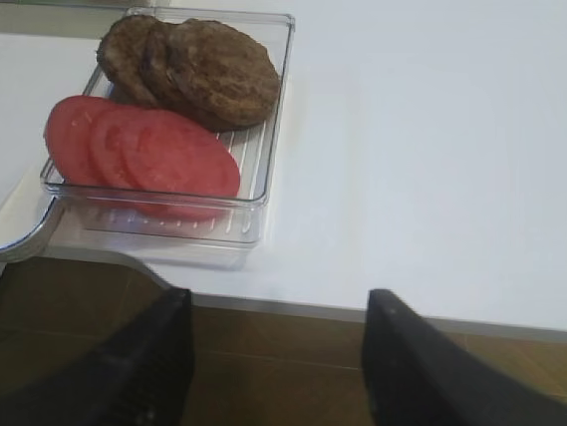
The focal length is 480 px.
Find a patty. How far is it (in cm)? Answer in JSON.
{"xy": [221, 69], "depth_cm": 35.8}
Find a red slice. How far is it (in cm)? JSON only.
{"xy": [66, 135], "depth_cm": 29.1}
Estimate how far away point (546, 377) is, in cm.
103.9
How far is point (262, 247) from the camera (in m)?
0.316
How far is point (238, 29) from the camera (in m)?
0.393
